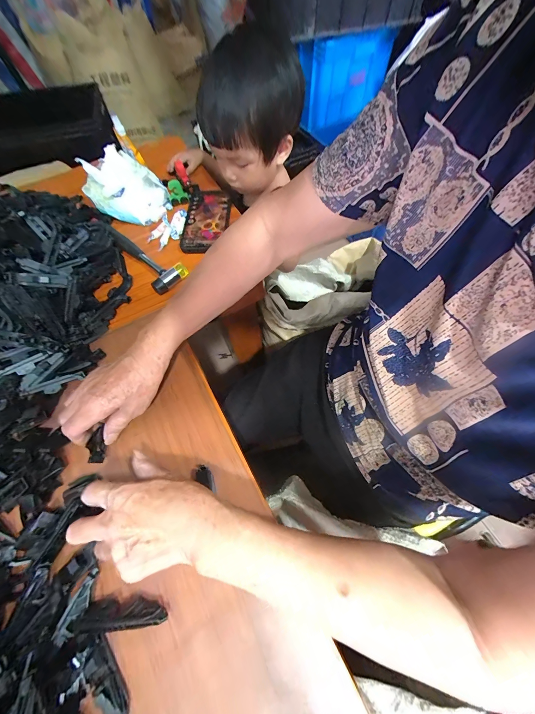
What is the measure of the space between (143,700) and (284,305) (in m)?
0.54

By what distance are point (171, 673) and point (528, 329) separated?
0.40 m

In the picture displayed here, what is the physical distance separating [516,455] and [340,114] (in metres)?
1.61

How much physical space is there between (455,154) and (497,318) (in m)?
0.11

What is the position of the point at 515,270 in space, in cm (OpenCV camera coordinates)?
(15.1, -5.3, 16.3)

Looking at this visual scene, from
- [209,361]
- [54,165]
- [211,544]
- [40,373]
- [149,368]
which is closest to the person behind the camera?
[211,544]

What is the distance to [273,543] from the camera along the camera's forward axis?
0.21m

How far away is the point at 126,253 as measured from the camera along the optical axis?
0.47m

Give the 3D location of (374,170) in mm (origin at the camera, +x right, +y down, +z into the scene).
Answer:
(90, -157, 225)

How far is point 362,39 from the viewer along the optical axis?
107.6 centimetres

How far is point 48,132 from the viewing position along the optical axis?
43.99 inches

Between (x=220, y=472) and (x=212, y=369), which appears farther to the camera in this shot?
(x=212, y=369)

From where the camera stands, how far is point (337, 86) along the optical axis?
116.8 centimetres

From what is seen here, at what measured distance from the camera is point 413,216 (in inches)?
8.67

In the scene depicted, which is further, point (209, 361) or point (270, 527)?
point (209, 361)

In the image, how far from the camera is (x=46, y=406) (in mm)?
350

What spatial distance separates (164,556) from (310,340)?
36.6 cm

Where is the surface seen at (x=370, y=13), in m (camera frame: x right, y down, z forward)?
(0.384, -1.274, 0.993)

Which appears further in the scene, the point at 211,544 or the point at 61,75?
the point at 61,75

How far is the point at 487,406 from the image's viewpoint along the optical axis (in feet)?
0.64

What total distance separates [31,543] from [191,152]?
713 millimetres

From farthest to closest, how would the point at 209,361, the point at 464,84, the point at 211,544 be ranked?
1. the point at 209,361
2. the point at 211,544
3. the point at 464,84

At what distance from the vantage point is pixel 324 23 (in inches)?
38.88
